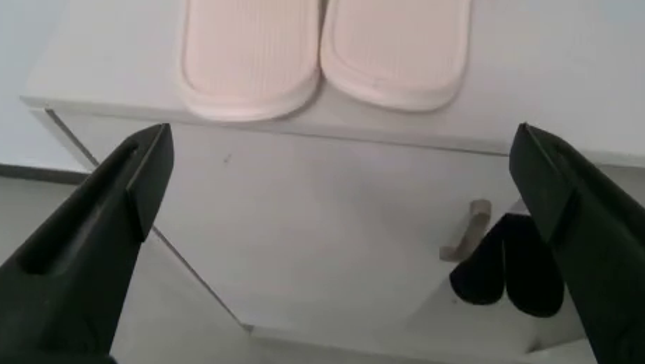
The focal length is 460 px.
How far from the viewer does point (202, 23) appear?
27.9cm

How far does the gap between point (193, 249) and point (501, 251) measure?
457 mm

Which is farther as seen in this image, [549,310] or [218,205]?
[549,310]

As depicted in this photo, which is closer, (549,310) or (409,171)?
(409,171)

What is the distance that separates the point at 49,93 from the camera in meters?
0.26

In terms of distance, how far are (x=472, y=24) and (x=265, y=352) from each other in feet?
2.92

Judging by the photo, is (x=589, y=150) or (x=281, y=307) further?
(x=281, y=307)

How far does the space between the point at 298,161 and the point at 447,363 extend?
2.870 ft

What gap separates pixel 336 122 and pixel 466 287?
19.57 inches

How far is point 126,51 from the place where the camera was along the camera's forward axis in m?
0.28

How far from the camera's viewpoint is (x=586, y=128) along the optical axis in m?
0.26

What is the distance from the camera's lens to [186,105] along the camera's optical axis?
0.843 ft

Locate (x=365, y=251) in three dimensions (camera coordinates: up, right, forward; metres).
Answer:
(-0.063, 0.039, 0.425)

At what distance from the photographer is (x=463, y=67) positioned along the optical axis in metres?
0.27

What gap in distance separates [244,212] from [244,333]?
73.1 centimetres

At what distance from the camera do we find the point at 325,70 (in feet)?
0.86

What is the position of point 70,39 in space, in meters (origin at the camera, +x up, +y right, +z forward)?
(0.090, -0.159, 0.280)

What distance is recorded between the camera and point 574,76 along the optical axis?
0.882ft

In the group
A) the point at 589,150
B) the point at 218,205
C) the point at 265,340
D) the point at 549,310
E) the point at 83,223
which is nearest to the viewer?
the point at 83,223

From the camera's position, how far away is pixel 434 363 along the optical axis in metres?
1.01

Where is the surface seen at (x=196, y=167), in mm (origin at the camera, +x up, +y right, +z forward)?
(10, -86, 308)

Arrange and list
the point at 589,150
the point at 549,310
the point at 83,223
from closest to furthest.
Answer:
the point at 83,223 → the point at 589,150 → the point at 549,310
